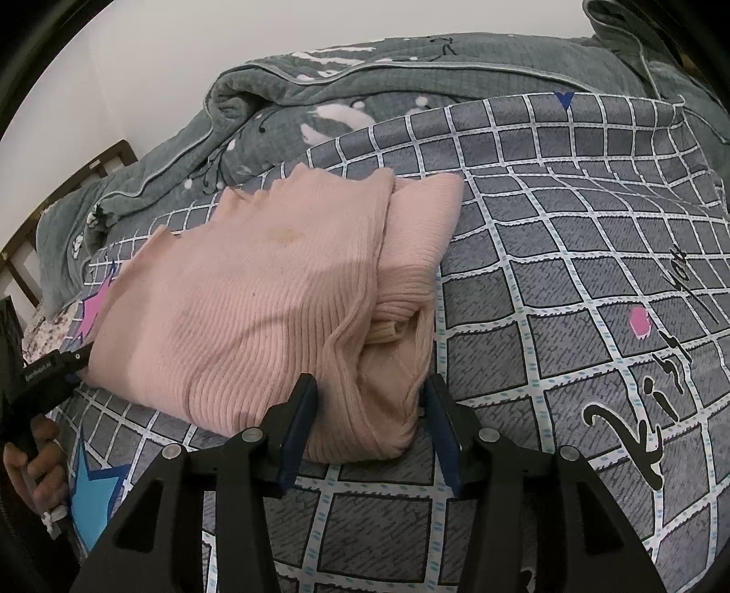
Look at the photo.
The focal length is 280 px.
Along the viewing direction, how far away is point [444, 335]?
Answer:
Around 126 millimetres.
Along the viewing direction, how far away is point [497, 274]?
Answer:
Around 140 millimetres.
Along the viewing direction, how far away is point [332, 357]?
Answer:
Around 110 millimetres.
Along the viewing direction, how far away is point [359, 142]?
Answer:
Around 270 millimetres.
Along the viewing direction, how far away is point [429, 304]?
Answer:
Around 128 millimetres.
